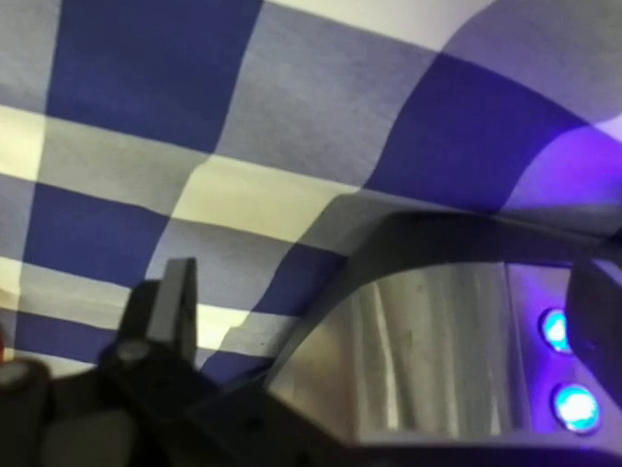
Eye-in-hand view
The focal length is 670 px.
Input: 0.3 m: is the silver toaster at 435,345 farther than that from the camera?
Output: no
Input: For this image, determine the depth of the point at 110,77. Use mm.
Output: 150 mm or so.
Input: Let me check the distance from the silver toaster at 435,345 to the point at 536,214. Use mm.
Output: Around 51 mm, point to point.
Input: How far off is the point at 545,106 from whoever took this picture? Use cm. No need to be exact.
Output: The depth is 16 cm.
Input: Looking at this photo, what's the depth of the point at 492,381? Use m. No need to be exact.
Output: Looks like 0.16 m.
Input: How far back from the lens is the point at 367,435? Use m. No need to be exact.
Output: 0.16 m, roughly.
